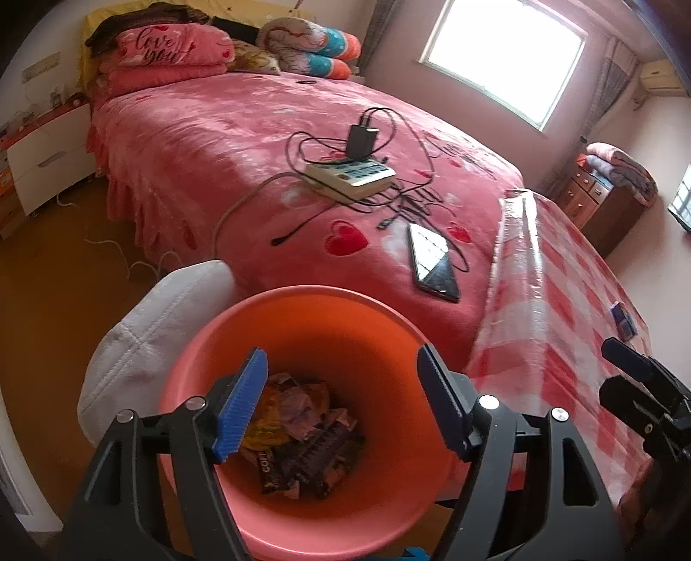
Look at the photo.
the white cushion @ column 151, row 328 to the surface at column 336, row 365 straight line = 20.3 cm
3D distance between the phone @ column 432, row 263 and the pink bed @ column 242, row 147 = 38.5 cm
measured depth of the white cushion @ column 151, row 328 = 18.9 cm
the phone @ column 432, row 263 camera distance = 32.9 cm
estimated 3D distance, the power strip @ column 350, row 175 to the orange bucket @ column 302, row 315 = 25.4 cm
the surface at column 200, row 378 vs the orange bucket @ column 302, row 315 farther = the orange bucket @ column 302, row 315
